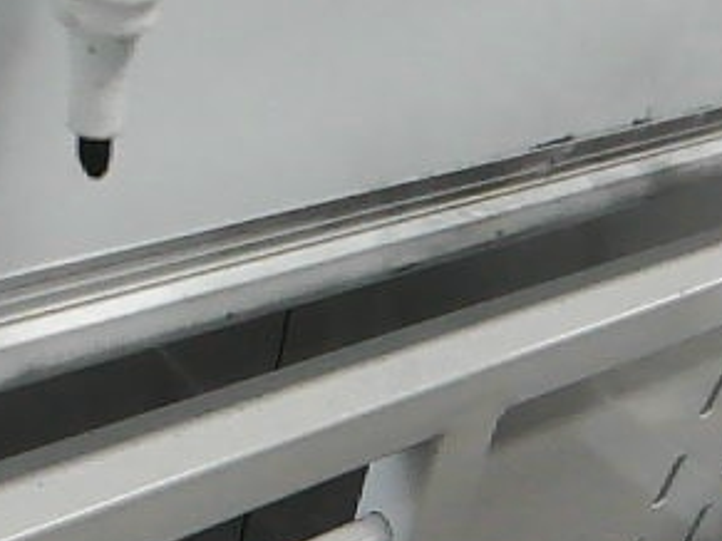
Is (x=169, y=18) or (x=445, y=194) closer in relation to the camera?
(x=169, y=18)

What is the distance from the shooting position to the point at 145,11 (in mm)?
146

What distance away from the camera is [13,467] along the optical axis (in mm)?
218

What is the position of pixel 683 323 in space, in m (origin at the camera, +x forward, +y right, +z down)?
(0.341, 0.086, 0.015)

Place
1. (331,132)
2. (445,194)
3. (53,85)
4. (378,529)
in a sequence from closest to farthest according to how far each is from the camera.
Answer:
(53,85), (331,132), (445,194), (378,529)

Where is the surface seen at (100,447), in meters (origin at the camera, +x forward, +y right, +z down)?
(0.231, -0.050, 0.034)

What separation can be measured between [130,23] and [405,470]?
0.177 meters

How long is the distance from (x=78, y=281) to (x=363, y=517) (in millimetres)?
137

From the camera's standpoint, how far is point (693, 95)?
28.5 cm

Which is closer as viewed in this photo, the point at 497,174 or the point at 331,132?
the point at 331,132

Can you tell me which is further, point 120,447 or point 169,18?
point 120,447

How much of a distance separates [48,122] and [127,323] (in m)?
0.042

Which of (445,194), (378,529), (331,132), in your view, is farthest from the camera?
(378,529)

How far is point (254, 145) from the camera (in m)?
0.204

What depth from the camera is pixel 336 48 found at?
204mm

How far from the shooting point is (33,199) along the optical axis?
0.593ft

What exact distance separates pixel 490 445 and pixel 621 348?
0.139 ft

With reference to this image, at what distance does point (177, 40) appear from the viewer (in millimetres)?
182

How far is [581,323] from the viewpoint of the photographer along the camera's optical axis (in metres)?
0.308

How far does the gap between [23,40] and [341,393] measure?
0.122 metres

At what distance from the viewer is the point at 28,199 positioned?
180 mm

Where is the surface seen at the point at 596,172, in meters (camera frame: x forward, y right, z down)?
(0.274, 0.051, -0.021)
